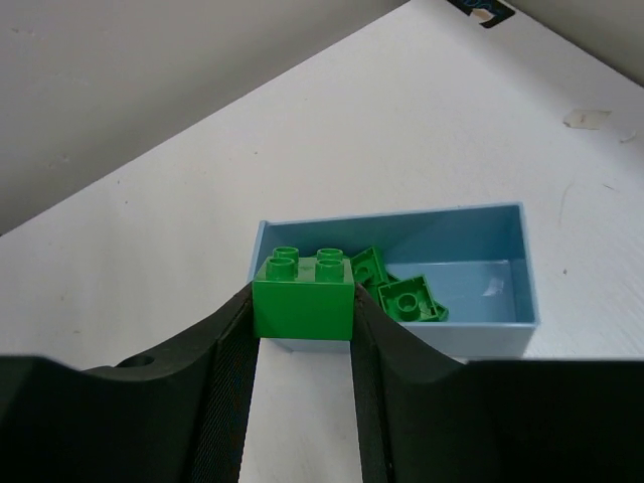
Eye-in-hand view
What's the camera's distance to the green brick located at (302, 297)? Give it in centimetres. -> Approximately 12.4 cm.
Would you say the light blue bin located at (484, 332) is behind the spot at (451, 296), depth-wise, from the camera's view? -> No.
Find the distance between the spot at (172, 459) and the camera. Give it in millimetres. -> Approximately 66 mm.
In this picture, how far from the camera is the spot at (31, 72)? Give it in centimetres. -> Approximately 43.3 cm.
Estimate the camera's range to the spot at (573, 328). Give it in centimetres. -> Approximately 24.8 cm.
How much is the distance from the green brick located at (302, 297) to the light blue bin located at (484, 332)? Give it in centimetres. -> Approximately 12.6 cm.
